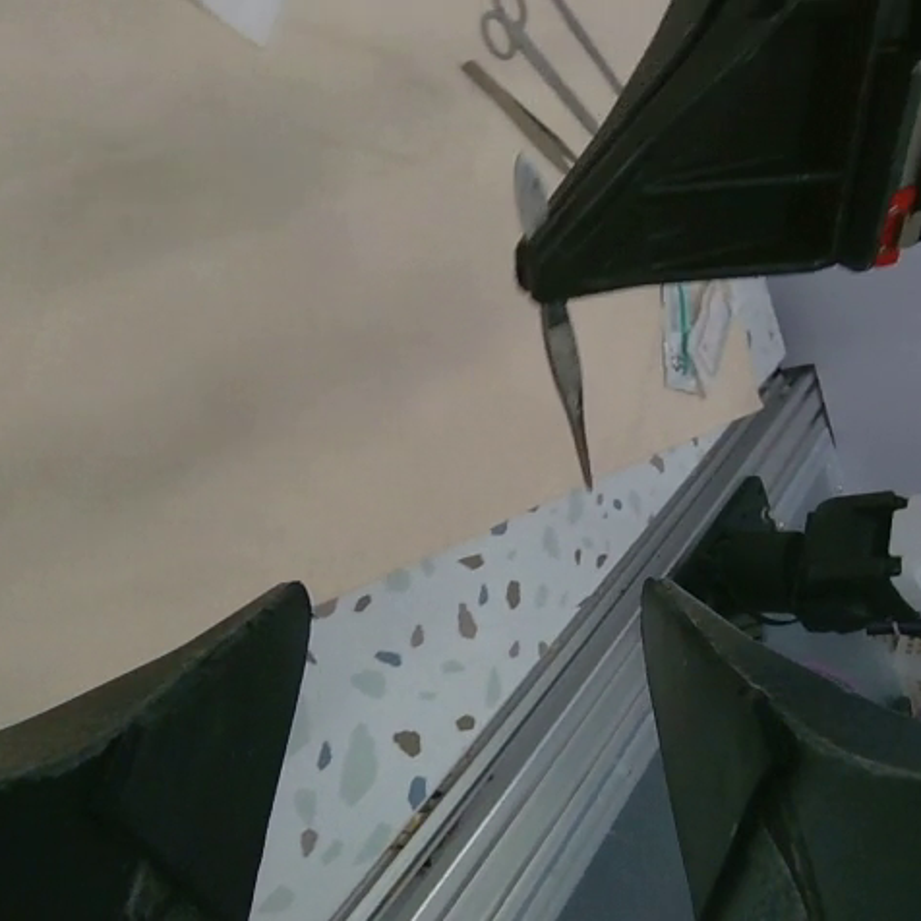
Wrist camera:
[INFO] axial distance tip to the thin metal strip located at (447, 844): 29 millimetres
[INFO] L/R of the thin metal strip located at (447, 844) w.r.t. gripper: Left
